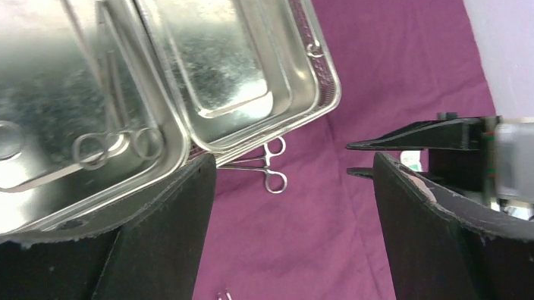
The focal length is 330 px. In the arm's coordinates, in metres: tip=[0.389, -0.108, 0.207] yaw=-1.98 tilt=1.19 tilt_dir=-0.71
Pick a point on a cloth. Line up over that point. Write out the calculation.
Cloth: at (295, 248)
Going straight down, the gripper lands at: (172, 175)
Gap right in the image ≈ 0.149 m
Gap up in the image ≈ -0.082 m
Image right, in the arm's axes = (cos(yaw), sin(yaw)) = (cos(-1.98), sin(-1.98)) = (-0.398, -0.917)
Image up, in the arm's axes = (-sin(yaw), cos(yaw)) = (0.917, -0.398)
Move = gap right × image right + gap up × image up = 0.149 × (-0.398, -0.917) + (-0.082) × (0.917, -0.398) = (-0.134, -0.104) m
New position = tip + move = (0.389, -0.108) + (-0.134, -0.104) = (0.255, -0.212) m
Length of the move = √((-0.134)² + (-0.104)²) = 0.170 m
Lined up already (within 0.02 m)? 0.170 ≥ 0.02, so no
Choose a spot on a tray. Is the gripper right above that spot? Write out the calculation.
Tray: at (234, 54)
Going straight down, the gripper lands at: (172, 175)
Gap right in the image ≈ 0.056 m
Gap up in the image ≈ 0.130 m
Image right, in the arm's axes = (cos(yaw), sin(yaw)) = (cos(-1.98), sin(-1.98)) = (-0.398, -0.917)
Image up, in the arm's axes = (-sin(yaw), cos(yaw)) = (0.917, -0.398)
Move = gap right × image right + gap up × image up = 0.056 × (-0.398, -0.917) + 0.130 × (0.917, -0.398) = (0.097, -0.103) m
New position = tip + move = (0.389, -0.108) + (0.097, -0.103) = (0.486, -0.211) m
Length of the move = √(0.097² + (-0.103)²) = 0.141 m
Lined up (within 0.02 m)? 0.141 ≥ 0.02, so no
